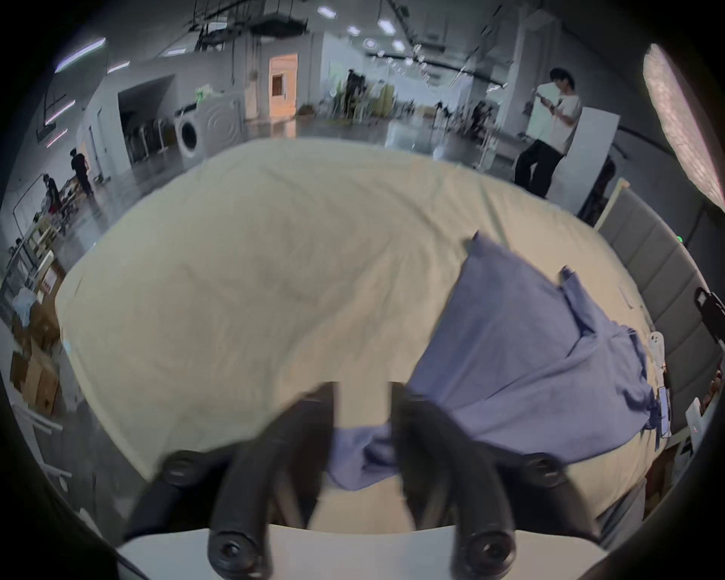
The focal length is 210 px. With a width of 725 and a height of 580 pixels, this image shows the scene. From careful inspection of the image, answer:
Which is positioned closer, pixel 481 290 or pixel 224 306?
pixel 224 306

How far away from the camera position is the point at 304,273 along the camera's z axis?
0.27 meters

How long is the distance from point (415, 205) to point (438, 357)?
12.78 inches

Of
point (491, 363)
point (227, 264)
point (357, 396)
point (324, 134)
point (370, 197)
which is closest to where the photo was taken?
point (357, 396)

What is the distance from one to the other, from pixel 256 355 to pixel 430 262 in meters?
0.26

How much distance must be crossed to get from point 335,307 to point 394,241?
0.15 m

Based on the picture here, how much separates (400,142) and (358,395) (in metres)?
3.99

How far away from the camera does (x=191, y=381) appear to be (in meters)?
0.16

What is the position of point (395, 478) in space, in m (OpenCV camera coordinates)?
(0.026, 0.153, 0.130)

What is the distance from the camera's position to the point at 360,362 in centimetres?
20.0

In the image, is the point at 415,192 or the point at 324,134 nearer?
the point at 415,192

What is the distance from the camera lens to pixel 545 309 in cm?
26.9

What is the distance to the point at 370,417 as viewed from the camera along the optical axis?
166mm

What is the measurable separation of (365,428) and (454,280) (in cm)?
22.2

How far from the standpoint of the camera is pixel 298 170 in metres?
0.51

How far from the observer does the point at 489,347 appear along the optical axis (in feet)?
0.72

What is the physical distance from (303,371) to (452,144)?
5341mm

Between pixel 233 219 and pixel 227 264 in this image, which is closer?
pixel 227 264

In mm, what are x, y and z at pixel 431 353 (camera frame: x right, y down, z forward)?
(72, 66, 212)

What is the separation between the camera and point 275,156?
600 mm

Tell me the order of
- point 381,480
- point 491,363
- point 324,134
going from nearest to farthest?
point 381,480
point 491,363
point 324,134

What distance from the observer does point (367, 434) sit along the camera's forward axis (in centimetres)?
15.3

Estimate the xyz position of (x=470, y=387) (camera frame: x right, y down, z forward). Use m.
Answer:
(0.110, 0.099, 0.188)
